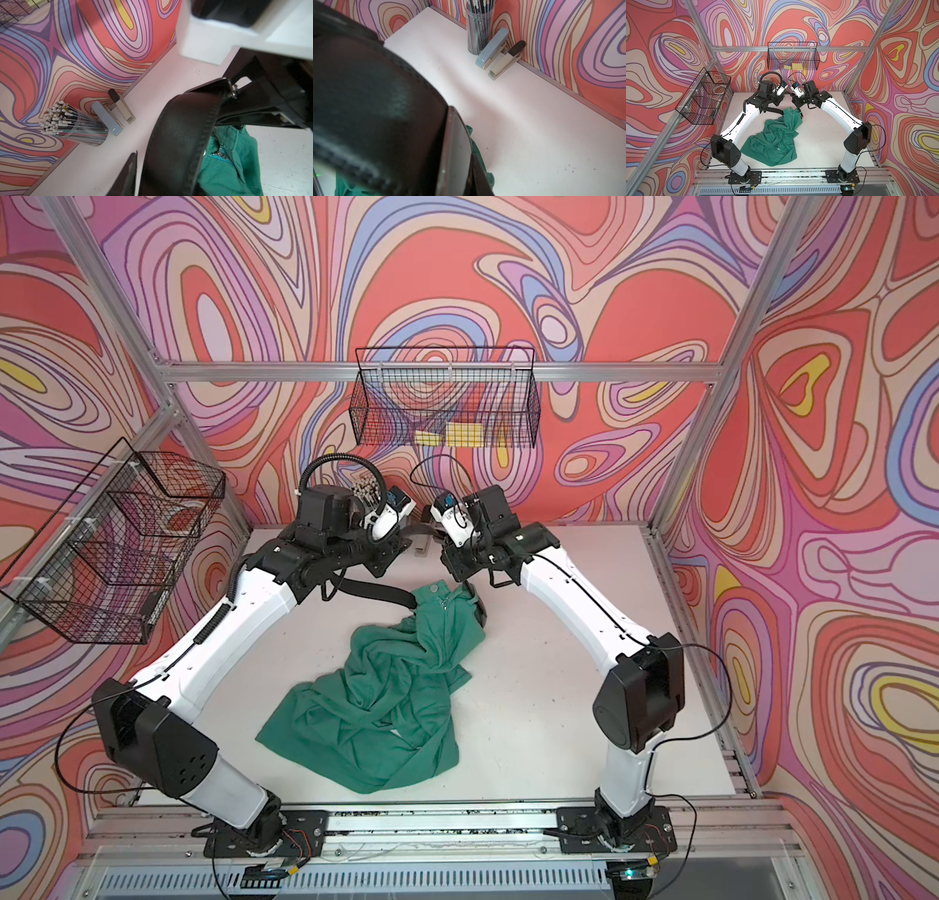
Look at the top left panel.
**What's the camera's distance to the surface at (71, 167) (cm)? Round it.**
42 centimeters

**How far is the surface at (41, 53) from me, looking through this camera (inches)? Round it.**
11 inches

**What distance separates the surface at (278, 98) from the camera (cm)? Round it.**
8 centimeters

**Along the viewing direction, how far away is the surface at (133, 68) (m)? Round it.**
0.53 meters

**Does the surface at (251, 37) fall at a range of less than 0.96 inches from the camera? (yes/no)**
no

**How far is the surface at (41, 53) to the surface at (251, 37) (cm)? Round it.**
42 centimeters

